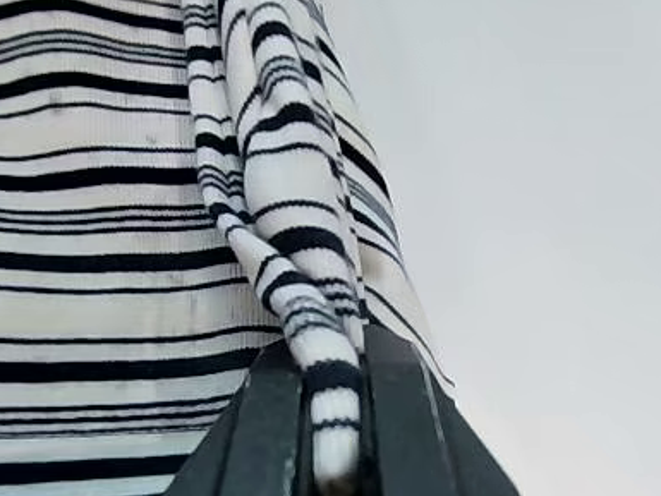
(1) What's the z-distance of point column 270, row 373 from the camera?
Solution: 7.2 cm
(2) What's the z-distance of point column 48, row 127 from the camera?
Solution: 13.6 cm
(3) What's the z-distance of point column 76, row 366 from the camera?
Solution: 10.6 cm
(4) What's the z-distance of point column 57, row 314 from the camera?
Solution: 11.2 cm
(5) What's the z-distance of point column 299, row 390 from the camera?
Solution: 6.8 cm
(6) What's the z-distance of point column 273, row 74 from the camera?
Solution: 11.1 cm
